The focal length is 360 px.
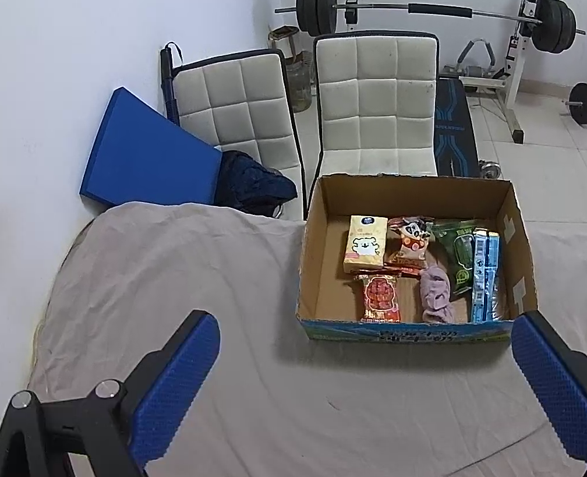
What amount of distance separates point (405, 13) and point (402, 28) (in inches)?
3.85

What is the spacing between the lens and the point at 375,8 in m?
1.607

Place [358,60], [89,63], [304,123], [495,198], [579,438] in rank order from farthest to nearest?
[304,123], [358,60], [89,63], [495,198], [579,438]

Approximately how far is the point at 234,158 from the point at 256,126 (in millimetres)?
123

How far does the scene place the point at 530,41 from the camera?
1540 millimetres

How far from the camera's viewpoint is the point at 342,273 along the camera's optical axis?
0.583m

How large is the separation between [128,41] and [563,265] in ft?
3.737

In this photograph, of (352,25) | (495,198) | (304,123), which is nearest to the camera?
(495,198)

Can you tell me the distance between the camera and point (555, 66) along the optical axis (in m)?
1.646

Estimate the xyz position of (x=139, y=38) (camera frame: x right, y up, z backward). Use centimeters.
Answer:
(-46.1, 53.2, -82.2)

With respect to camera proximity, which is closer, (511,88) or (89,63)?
(89,63)

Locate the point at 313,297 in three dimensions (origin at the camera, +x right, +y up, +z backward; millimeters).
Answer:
(29, -91, -541)

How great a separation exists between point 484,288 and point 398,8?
1577 mm

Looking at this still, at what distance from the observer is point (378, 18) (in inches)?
66.63

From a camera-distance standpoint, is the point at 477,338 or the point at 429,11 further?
the point at 429,11

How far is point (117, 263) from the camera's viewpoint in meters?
0.664

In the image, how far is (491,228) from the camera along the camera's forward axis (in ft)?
1.851

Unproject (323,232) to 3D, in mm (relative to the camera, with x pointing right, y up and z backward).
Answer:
(51, 11, -610)

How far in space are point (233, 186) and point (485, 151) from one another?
133.4 centimetres

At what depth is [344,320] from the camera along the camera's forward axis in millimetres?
538

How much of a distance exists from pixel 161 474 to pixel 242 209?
761 millimetres

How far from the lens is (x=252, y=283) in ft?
1.990

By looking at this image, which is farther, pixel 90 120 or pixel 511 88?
pixel 511 88
